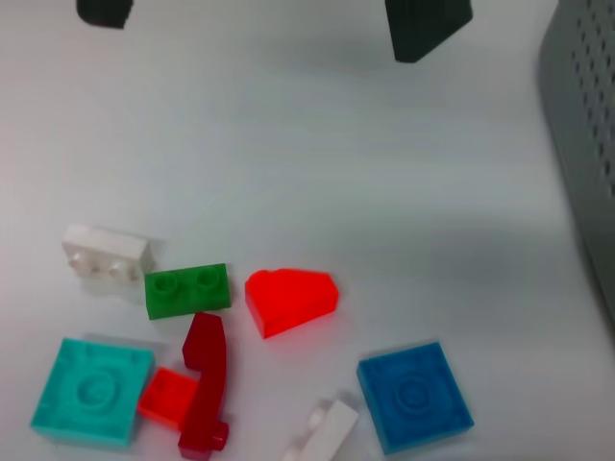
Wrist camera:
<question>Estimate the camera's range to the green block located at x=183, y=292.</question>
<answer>21.9 cm</answer>
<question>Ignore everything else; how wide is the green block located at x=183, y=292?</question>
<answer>1.7 cm</answer>
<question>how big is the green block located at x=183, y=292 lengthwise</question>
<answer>3.0 cm</answer>
